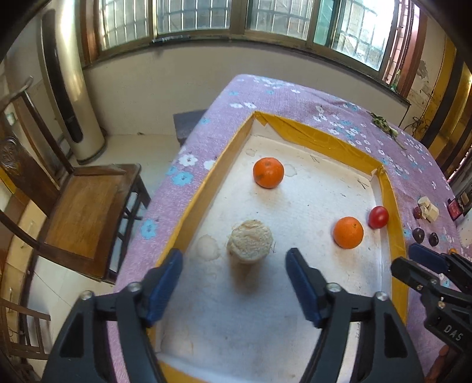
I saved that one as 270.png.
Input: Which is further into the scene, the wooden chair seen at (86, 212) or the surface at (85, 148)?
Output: surface at (85, 148)
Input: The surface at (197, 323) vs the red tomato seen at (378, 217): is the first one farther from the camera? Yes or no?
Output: No.
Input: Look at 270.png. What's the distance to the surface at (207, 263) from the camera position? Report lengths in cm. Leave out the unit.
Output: 14.9
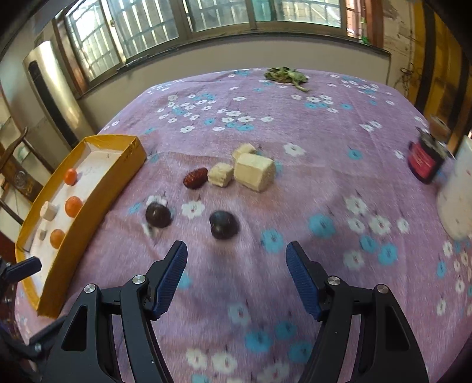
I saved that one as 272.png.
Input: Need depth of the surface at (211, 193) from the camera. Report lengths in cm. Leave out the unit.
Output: 19.2
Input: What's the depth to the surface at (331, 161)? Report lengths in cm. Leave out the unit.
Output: 19.4
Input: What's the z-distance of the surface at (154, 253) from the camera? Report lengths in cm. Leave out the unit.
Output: 15.9
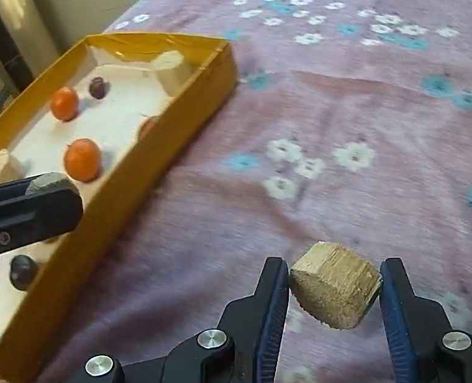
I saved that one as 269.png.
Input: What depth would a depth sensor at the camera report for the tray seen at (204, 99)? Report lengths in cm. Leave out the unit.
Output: 29.0
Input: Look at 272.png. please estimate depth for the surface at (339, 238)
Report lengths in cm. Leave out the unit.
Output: 14.0
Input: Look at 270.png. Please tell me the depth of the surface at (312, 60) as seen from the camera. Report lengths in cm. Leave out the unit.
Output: 79.7
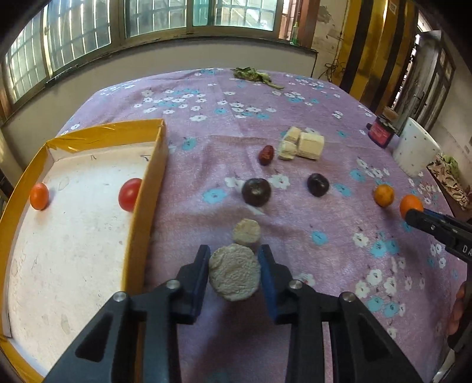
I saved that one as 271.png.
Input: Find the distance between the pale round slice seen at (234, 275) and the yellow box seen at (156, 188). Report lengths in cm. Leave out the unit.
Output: 10.9
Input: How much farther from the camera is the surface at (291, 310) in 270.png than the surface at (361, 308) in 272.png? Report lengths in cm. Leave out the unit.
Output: 7.3
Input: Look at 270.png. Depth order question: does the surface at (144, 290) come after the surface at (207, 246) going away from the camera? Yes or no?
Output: No.
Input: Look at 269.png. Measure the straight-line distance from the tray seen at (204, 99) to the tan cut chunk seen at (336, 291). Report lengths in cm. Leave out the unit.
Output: 21.8
